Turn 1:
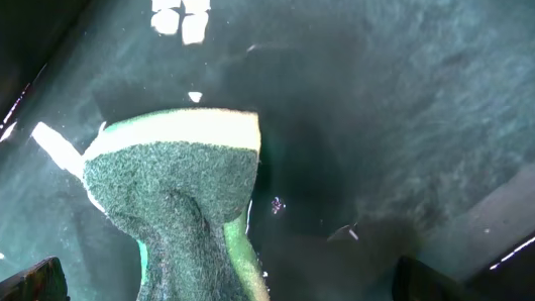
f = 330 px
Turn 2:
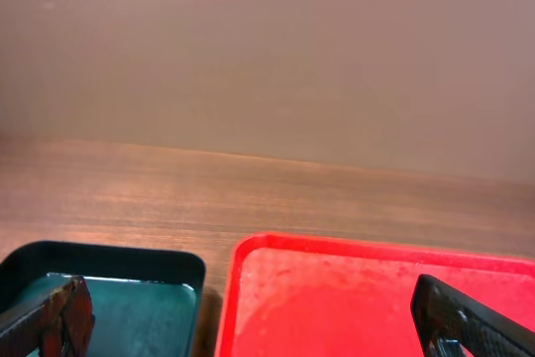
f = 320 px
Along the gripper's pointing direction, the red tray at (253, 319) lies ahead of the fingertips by 0.14 m.
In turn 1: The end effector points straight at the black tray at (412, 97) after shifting 0.06 m to the right and 0.04 m up.
